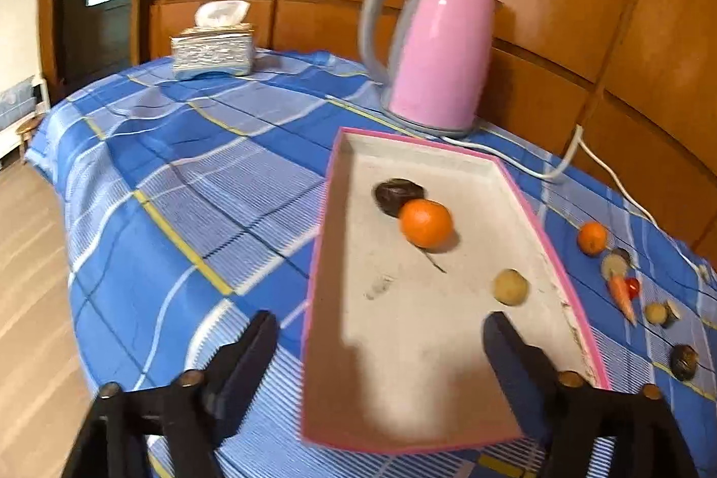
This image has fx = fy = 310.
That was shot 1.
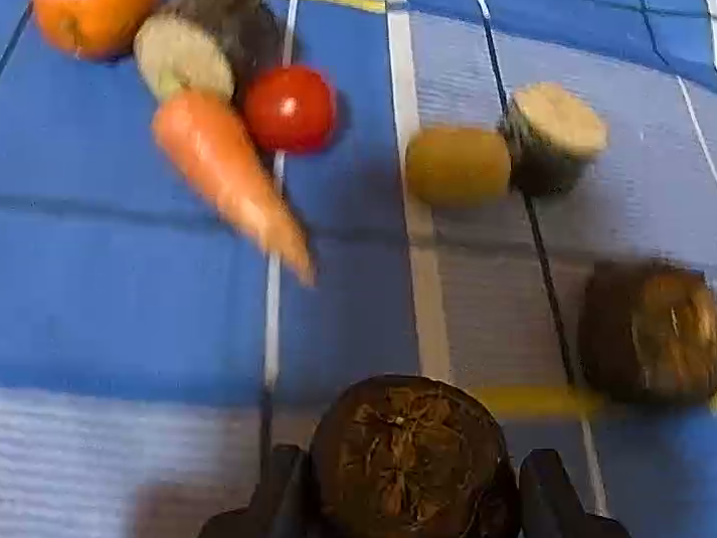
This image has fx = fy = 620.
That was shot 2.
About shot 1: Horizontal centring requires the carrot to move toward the left.
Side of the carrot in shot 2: left.
